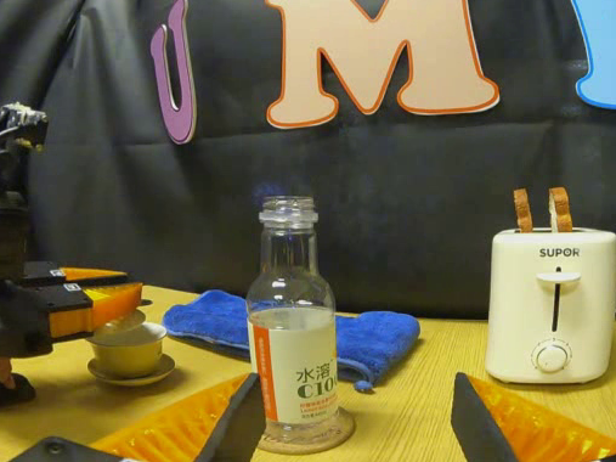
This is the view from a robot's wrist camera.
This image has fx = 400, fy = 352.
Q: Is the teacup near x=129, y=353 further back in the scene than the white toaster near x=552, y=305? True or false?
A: True
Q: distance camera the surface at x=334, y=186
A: About 63.7 centimeters
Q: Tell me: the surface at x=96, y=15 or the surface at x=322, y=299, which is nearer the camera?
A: The surface at x=322, y=299
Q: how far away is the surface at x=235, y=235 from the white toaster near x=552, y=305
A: About 58.5 centimeters
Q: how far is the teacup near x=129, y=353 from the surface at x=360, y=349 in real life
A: About 24.4 centimeters
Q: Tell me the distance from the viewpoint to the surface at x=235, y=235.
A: About 74.9 centimeters
